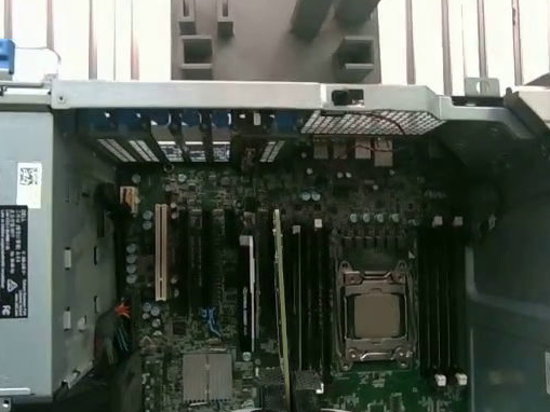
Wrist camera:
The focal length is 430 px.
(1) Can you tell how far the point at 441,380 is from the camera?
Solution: 38.8 cm
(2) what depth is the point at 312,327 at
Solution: 39.4 cm
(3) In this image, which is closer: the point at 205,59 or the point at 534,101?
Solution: The point at 534,101
